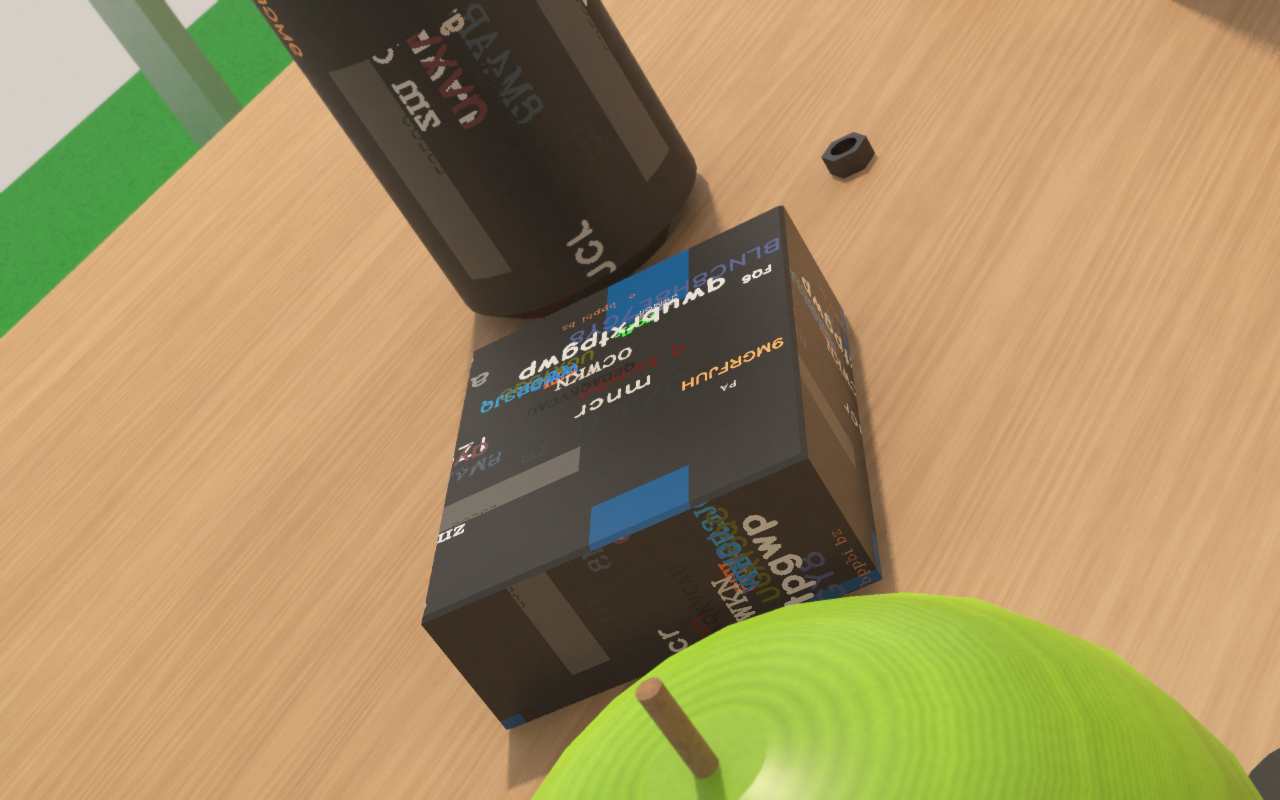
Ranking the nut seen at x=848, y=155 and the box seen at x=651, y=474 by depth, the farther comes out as the nut.
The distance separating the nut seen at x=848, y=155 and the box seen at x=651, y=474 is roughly 13.3 cm.
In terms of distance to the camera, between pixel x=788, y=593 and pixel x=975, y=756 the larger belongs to pixel x=788, y=593.
